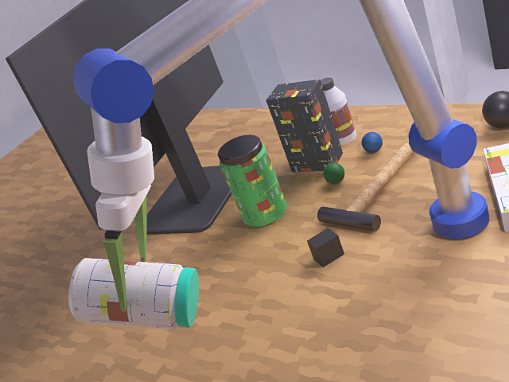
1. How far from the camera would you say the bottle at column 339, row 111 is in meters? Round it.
1.4 metres
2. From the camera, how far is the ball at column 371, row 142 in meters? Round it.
1.3 metres
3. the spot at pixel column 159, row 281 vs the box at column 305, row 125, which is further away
the box at column 305, row 125
